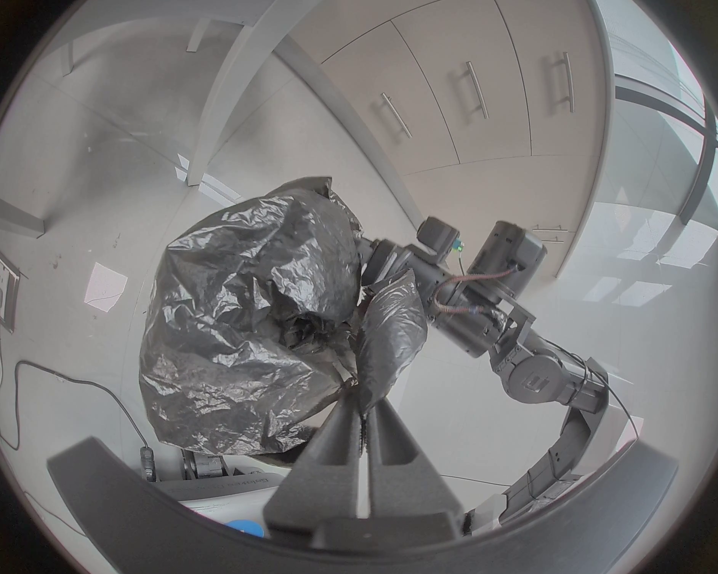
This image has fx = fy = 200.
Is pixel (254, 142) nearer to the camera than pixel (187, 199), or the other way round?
pixel (187, 199)
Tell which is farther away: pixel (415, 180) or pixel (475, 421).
pixel (475, 421)
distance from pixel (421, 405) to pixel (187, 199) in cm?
129.2
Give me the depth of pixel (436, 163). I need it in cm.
56.2
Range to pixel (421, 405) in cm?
99.0
